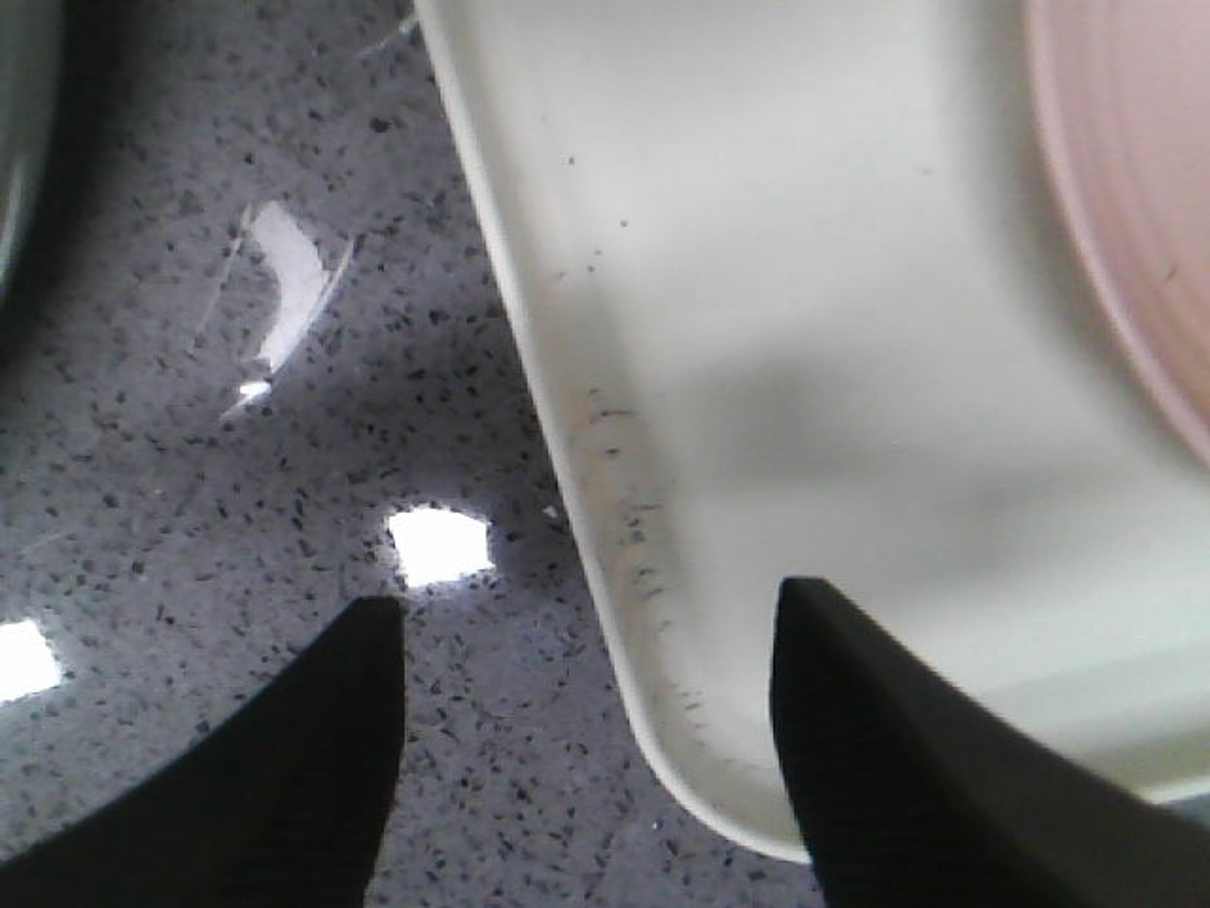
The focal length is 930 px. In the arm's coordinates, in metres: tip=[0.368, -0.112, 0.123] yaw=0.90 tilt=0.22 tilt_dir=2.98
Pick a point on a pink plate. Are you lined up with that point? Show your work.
Pink plate: at (1120, 67)
Where the gripper would land: (604, 551)
Error right in the image: about 0.080 m
Error up in the image: about 0.080 m
Image right, in the arm's axes = (cos(yaw), sin(yaw)) = (cos(0.90), sin(0.90)) = (0.622, 0.783)
Image up, in the arm's axes = (-sin(yaw), cos(yaw)) = (-0.783, 0.622)
Move = error right * image right + error up * image up = 0.080 * (0.622, 0.783) + 0.080 * (-0.783, 0.622) = (-0.013, 0.112) m
New position = tip + move = (0.368, -0.112) + (-0.013, 0.112) = (0.355, 0.000) m
Distance to move = sqrt((-0.013)^2 + 0.112^2) = 0.113 m
Lined up (within 0.02 m)? 0.113 >= 0.02, so no
